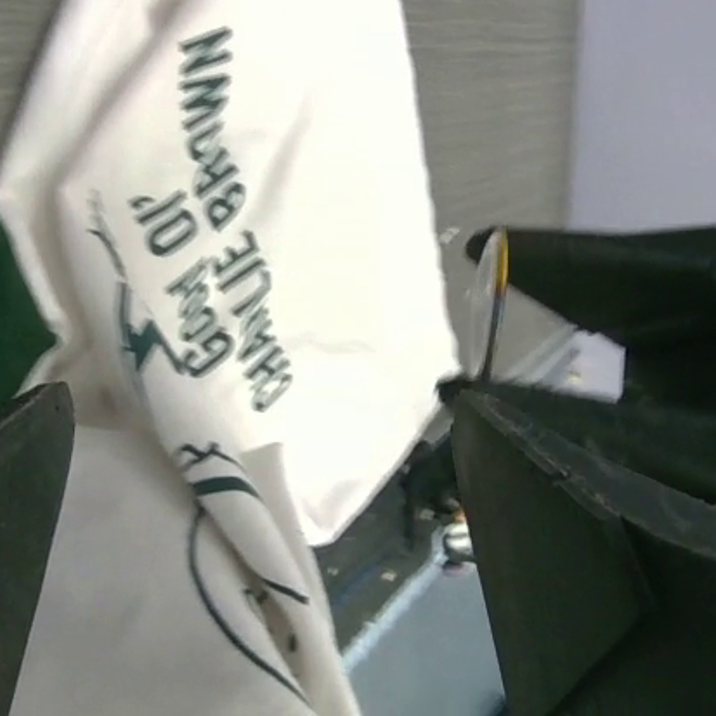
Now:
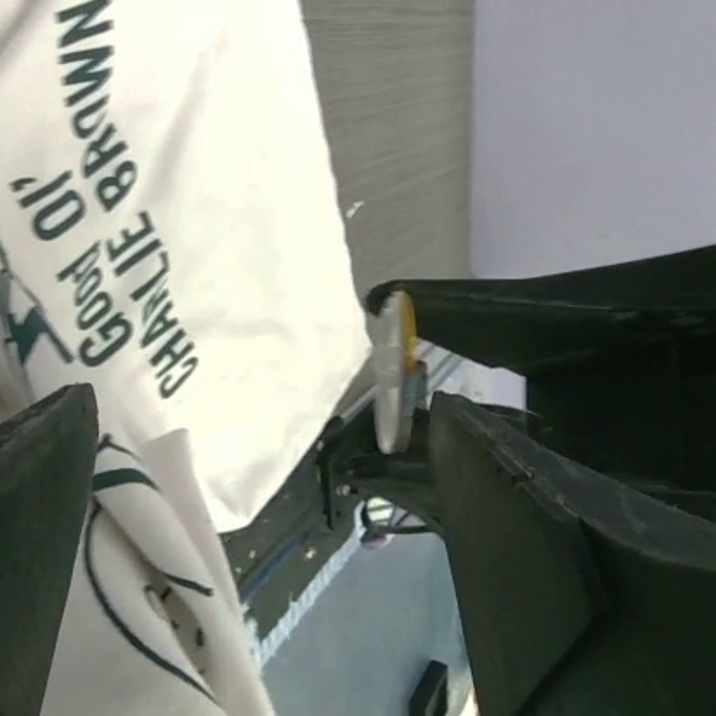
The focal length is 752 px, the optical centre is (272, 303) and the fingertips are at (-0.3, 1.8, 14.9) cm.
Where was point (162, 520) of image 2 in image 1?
[261, 528]
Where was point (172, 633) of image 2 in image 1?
[268, 636]
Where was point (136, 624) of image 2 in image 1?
[235, 624]
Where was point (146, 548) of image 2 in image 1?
[246, 554]
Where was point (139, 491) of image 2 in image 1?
[241, 499]
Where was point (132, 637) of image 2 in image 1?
[232, 635]
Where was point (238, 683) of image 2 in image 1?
[329, 689]
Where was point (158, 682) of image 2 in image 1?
[255, 680]
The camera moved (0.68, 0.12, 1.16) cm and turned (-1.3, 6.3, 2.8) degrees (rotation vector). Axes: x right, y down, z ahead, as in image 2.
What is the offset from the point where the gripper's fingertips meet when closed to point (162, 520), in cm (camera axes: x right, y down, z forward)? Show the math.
In image 1: (261, 528)
Lens distortion: small
Corrected for the turn = (261, 528) rotated by (1.3, -6.3, -2.8) degrees = (189, 513)
Shift in x = 189 − 162 = 27 px
Pixels from centre = 189 − 272 = -83 px
Depth = (focal length × move right − pixels from centre × move ahead) / shift = (752 × 0.68 − (-83) × 1.16) / 27 = (511.36 − (-96.28)) / 27 = 607.64 / 27 = 22.5 cm
Right of the camera = (x − centre x) × depth / focal length = (162 − 272) × 22.5 / 752 = -3.3 cm
Down from the camera = (y − centre y) × depth / focal length = (520 − 303) × 22.5 / 752 = 6.5 cm
From the fingertips = (right, down, depth) − fingertips = (-3.3, 6.5, 22.5) − (-0.3, 1.8, 14.9) = (-3.0, 4.7, 7.6) cm
Between the fingers? no
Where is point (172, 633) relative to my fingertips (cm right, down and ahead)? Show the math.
In image 1: (268, 636)
Lens distortion: small
Corrected for the turn = (268, 636) rotated by (1.3, -6.3, -2.8) degrees = (201, 619)
Shift in x = 201 − 172 = 29 px
Pixels from centre = 201 − 272 = -71 px
Depth = (focal length × move right − pixels from centre × move ahead) / shift = (752 × 0.68 − (-71) × 1.16) / 29 = (511.36 − (-82.36)) / 29 = 593.72 / 29 = 20.5 cm
Right of the camera = (x − centre x) × depth / focal length = (172 − 272) × 20.5 / 752 = -2.7 cm
Down from the camera = (y − centre y) × depth / focal length = (633 − 303) × 20.5 / 752 = 9.0 cm
From the fingertips = (right, down, depth) − fingertips = (-2.7, 9.0, 20.5) − (-0.3, 1.8, 14.9) = (-2.4, 7.2, 5.6) cm
Between the fingers? no
